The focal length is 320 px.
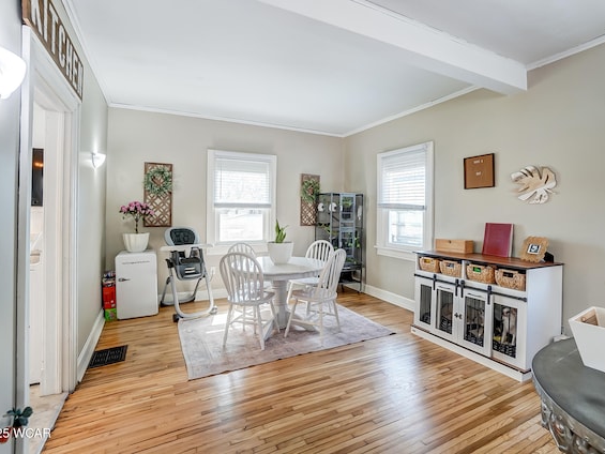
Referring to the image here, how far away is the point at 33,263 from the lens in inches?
95.5

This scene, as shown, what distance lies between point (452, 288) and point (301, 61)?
2602mm

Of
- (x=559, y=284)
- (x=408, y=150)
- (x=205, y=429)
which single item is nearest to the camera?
(x=205, y=429)

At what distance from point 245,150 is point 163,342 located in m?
2.97

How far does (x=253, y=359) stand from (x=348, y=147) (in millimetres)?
4013

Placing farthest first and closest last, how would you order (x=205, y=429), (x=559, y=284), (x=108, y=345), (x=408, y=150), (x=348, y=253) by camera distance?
(x=348, y=253)
(x=408, y=150)
(x=108, y=345)
(x=559, y=284)
(x=205, y=429)

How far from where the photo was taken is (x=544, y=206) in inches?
111

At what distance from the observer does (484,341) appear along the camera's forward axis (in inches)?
109

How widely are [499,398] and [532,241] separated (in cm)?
141

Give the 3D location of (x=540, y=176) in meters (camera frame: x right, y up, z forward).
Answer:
(2.17, 0.47, 2.83)

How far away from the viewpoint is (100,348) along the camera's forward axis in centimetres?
313

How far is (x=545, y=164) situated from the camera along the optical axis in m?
2.80

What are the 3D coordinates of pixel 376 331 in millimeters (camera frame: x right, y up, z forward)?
(825, -1160, 3510)

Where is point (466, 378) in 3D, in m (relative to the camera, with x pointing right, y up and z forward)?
(1.33, -1.22, 2.53)

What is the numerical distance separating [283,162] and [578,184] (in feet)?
12.5

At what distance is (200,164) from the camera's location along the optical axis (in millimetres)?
4728

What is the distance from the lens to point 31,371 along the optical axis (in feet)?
8.10

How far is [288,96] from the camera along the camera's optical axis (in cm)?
390

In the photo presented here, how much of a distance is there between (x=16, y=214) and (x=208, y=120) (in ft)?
11.9

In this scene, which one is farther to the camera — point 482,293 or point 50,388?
point 482,293

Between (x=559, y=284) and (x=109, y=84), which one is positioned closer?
(x=559, y=284)

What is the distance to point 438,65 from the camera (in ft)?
8.29

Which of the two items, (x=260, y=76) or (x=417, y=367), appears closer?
(x=417, y=367)
